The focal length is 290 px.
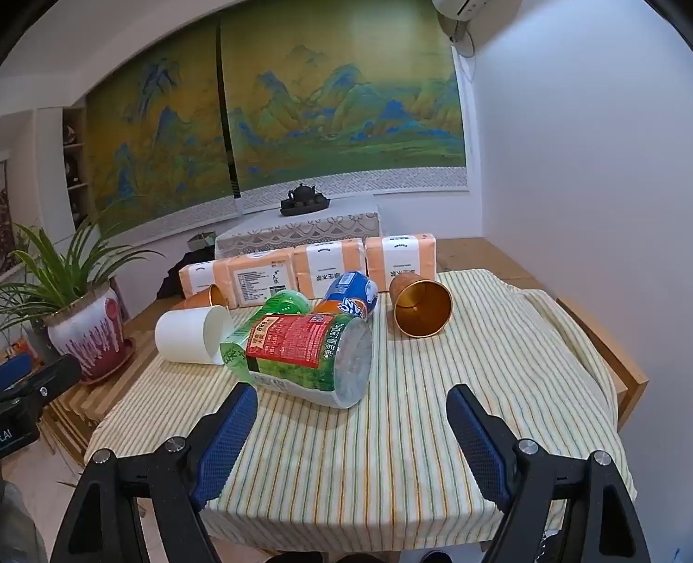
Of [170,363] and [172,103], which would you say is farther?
[172,103]

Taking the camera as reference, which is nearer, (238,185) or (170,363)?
(170,363)

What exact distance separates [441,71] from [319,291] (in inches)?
69.22

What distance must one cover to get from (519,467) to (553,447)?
0.174 meters

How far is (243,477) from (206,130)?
2035 millimetres

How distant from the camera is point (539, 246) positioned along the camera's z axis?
107.7cm

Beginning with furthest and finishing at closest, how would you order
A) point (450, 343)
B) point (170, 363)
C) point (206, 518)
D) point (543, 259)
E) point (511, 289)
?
point (543, 259)
point (511, 289)
point (170, 363)
point (450, 343)
point (206, 518)

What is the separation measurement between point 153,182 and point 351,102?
1.530 meters

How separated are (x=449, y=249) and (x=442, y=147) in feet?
2.164

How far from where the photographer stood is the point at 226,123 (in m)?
1.566

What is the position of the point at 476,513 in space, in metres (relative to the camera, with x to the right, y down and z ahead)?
(0.091, 0.158, 0.134)

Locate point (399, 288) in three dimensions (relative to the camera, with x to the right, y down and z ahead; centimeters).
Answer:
(6.4, 0.8, 34.3)

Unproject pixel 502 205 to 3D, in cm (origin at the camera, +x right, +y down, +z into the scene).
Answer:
(87.7, -45.0, 141.3)

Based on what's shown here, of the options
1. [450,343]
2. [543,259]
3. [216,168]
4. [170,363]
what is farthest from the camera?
[216,168]

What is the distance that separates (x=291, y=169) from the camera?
1708 millimetres

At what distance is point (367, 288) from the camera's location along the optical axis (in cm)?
36.6

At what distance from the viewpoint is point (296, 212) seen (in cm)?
131.1

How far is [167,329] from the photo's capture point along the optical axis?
0.311 meters

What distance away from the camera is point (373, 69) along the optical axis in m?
1.412

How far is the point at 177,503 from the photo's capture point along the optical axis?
0.141 ft

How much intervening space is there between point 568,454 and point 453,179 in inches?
70.58

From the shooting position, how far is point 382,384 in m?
0.275

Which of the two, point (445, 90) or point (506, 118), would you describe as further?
point (445, 90)
